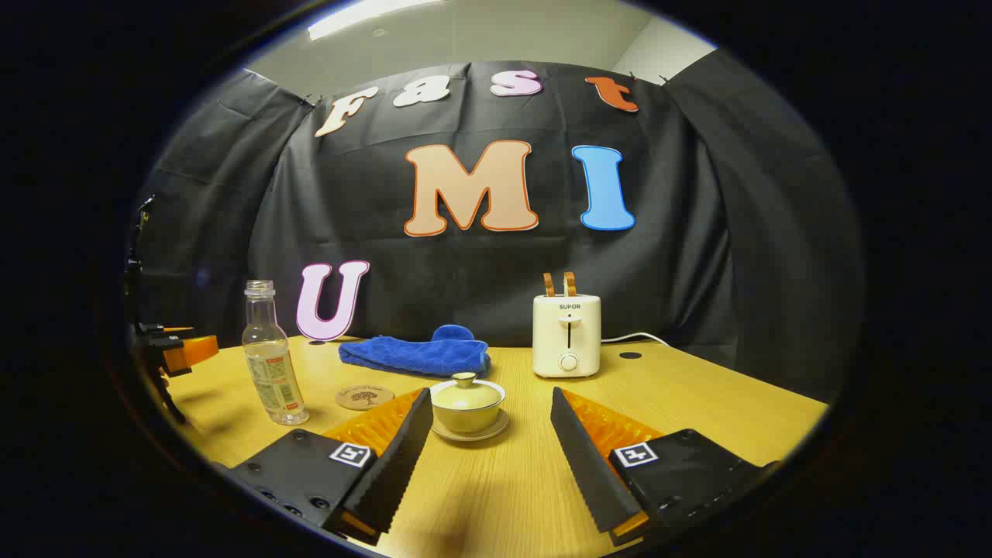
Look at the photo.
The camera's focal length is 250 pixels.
Comparing the white toaster at column 567, row 334 and the pale yellow teacup at column 468, row 406, the smaller distance from the camera belongs to the pale yellow teacup.
The pale yellow teacup at column 468, row 406 and the white toaster at column 567, row 334 sit about 25.6 centimetres from each other.
The real-world width of the white toaster at column 567, row 334 is close to 12.5 centimetres.
Looking at the round brown coaster at column 364, row 397 and the blue towel at column 418, row 354, what sits nearer the lens is the round brown coaster.
